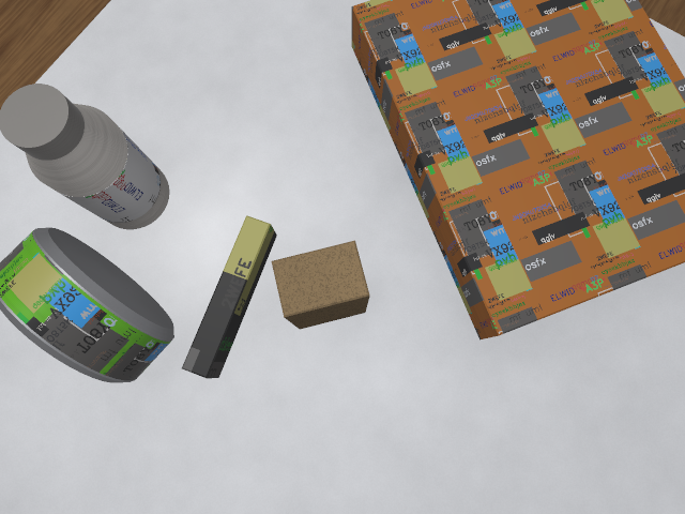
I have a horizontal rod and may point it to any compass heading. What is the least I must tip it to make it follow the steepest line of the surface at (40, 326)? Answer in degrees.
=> ~15°
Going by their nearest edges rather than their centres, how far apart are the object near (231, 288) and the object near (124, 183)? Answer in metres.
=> ~0.057 metres
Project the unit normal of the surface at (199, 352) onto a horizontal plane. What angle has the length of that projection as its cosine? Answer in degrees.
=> ~90°
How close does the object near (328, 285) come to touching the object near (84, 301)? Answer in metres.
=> ~0.061 metres
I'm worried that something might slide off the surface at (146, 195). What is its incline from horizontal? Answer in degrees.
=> ~90°
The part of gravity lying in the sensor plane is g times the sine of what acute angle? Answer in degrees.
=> ~13°
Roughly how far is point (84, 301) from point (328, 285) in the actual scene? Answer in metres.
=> ~0.105 metres
